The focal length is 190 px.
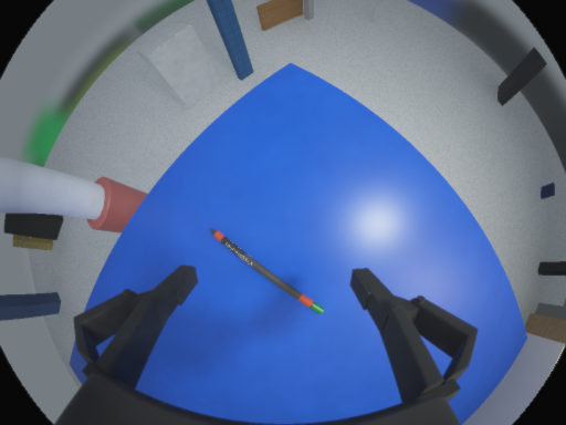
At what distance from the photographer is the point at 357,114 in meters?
0.211

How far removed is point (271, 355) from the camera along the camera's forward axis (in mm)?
175

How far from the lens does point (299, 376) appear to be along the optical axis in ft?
0.548

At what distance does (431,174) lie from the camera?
190mm

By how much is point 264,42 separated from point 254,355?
2039 millimetres

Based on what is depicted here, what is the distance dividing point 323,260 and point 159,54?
132.0 centimetres

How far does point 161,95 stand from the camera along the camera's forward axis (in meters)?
1.301

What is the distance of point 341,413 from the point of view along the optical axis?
0.149 m

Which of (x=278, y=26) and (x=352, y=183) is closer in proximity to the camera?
(x=352, y=183)

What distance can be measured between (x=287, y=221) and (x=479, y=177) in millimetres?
1655

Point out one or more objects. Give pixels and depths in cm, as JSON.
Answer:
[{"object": "pen", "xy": [268, 272], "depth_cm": 18.4}]

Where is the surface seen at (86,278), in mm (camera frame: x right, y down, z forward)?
(-1881, 631, 1098)

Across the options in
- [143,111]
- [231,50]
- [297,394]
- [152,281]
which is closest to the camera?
[297,394]

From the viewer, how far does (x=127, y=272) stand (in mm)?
209

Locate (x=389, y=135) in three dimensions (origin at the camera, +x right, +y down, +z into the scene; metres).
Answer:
(0.132, -0.095, 0.203)

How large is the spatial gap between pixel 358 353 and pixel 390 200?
175 mm

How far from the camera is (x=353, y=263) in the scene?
18.4 centimetres

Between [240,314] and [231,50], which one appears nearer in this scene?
[240,314]
